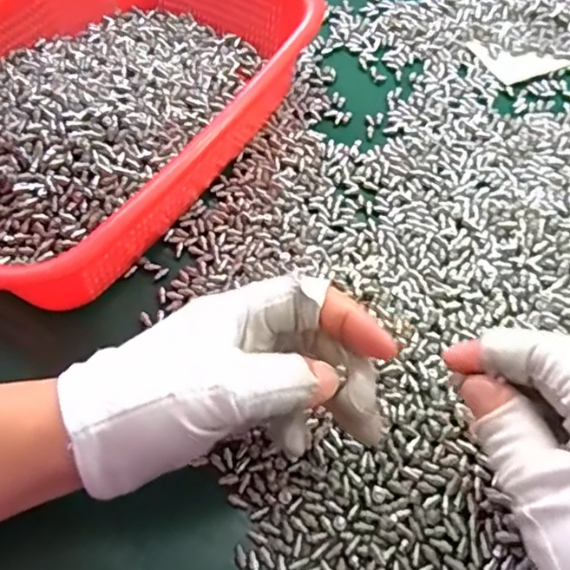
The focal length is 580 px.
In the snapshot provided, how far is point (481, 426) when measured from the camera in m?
0.23

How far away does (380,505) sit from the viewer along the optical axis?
0.29 m

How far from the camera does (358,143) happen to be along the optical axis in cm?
39.4

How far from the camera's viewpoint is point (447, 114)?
409 millimetres

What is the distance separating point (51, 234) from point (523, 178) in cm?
29.7

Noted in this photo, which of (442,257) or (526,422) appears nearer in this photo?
(526,422)

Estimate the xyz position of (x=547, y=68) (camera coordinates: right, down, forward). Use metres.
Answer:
(0.190, -0.159, 0.429)

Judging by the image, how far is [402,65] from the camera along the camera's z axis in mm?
434

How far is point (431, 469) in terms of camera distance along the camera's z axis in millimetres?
295

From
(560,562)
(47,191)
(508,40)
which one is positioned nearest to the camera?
(560,562)

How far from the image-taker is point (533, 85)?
42.2 cm

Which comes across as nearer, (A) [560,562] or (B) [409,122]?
(A) [560,562]

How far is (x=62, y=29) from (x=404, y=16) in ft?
0.89

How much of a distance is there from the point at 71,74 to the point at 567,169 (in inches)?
12.97

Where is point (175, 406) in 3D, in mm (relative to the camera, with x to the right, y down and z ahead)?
(-40, 43, 213)

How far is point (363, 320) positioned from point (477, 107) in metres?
0.25

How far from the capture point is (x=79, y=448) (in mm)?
214

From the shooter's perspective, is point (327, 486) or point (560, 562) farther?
point (327, 486)

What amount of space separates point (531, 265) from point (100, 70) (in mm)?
299

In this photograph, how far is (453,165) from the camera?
1.267ft

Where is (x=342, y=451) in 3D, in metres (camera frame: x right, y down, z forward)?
(0.027, 0.079, 0.295)

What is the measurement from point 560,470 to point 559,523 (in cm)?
1.6

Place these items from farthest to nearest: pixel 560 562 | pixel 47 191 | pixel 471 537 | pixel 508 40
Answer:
pixel 508 40 > pixel 47 191 > pixel 471 537 > pixel 560 562
